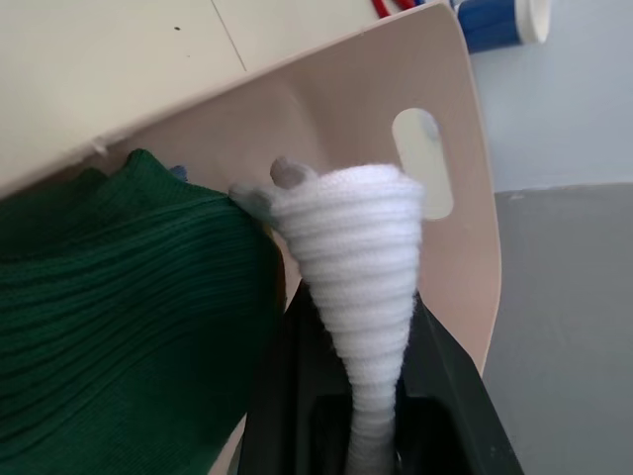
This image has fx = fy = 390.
Q: Give me the depth of the surface at <220, 284>. [meters] Leave out the unit.
A: 0.093
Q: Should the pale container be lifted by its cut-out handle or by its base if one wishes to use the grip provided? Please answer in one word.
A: Handle
Q: How far away from the viewer does the surface at <411, 249> sit in meters? Leave out the unit.
A: 0.060
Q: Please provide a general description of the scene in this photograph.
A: A white ribbed sock with a grey end is in front of a black gripper, above a pale pinkish-beige container with a cut-out handle. A dark green ribbed fabric item lies to the left. A white surface and part of a blue and white cylindrical object are visible near the top.
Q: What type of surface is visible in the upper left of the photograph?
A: A plain white surface
Q: Out of the dark green ribbed sock at <119, 298> and the white ribbed sock at <360, 268>, which is closer in?
A: white ribbed sock
